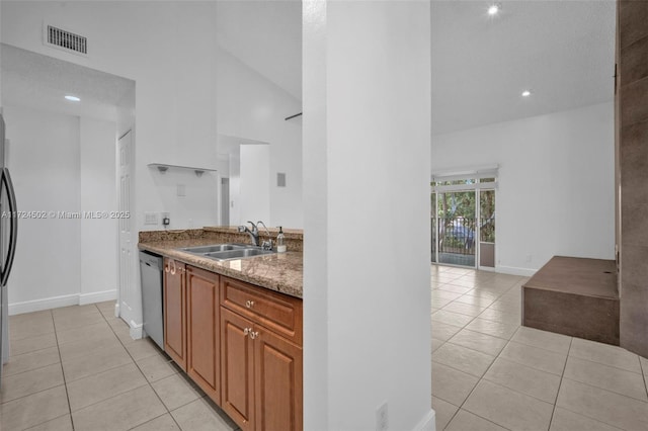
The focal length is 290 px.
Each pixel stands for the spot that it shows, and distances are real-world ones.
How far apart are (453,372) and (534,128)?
499 centimetres

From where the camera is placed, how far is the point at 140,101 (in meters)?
2.93

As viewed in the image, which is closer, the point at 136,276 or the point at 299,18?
the point at 136,276

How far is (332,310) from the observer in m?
1.00

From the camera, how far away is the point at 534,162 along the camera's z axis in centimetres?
532

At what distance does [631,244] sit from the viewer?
97.7 inches

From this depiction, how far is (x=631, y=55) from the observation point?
8.18ft

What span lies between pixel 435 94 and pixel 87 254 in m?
5.78

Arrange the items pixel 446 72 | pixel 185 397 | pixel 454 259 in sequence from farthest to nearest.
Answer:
pixel 454 259
pixel 446 72
pixel 185 397

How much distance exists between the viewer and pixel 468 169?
609cm

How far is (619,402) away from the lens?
189 cm

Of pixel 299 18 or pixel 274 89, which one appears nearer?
pixel 299 18

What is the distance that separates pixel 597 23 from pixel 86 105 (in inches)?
231

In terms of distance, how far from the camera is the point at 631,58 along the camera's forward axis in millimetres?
2498

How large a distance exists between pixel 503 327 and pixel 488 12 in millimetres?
3377

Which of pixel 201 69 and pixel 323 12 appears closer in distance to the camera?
pixel 323 12

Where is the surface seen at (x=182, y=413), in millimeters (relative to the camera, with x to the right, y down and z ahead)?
(-872, 1221, 1798)

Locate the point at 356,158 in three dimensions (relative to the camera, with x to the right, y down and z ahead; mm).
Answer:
(122, -212, 1080)

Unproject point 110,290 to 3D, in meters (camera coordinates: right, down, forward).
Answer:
(-3.03, 1.07, 4.15)

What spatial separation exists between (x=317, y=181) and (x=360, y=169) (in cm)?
19

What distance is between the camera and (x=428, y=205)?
1562 millimetres

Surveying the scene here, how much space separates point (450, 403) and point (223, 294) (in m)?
1.62

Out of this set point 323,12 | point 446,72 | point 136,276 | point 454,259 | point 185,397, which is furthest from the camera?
point 454,259
